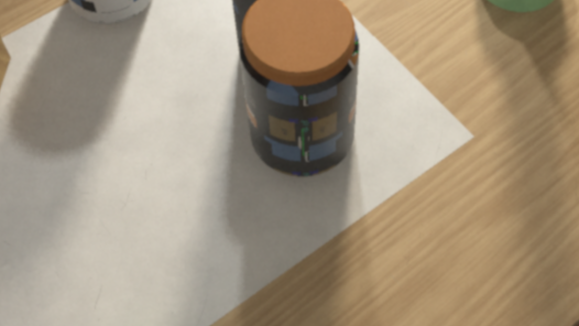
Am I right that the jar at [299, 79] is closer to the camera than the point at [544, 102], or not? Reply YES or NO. YES
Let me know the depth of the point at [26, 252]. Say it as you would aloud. seventy centimetres
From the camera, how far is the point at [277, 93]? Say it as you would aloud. sixty-two centimetres
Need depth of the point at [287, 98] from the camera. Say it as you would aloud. sixty-two centimetres
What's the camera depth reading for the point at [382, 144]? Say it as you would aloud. seventy-four centimetres
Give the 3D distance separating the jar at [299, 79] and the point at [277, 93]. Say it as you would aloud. two centimetres
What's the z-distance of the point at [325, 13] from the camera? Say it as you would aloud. sixty-three centimetres
